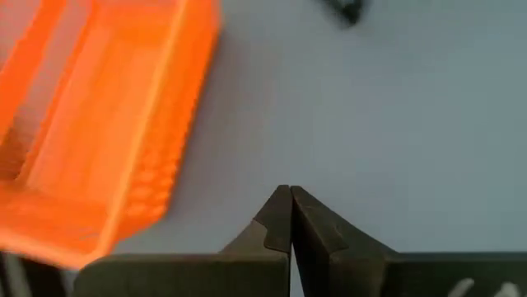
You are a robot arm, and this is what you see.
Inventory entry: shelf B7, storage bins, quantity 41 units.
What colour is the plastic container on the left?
The container is bright orange.
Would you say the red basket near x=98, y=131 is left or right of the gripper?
Left
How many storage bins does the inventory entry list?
The entry lists 41 units.
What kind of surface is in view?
A plain, smooth grey surface
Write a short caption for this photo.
Blurry gripper view of an orange container
